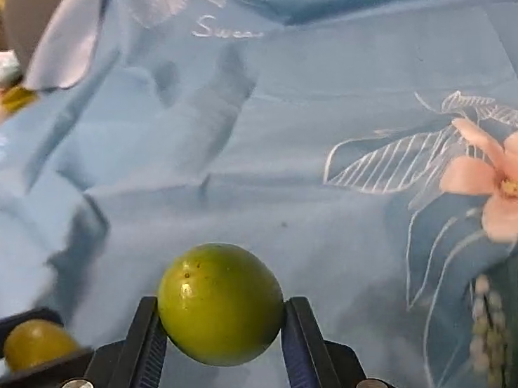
farther object (the blue flowered cloth | the green fruit at <219, 297>): the blue flowered cloth
the green fruit at <219, 297> physical width: 3.3 cm
spatial distance the blue flowered cloth at <468, 158> to the green fruit at <219, 297>: 19.4 cm
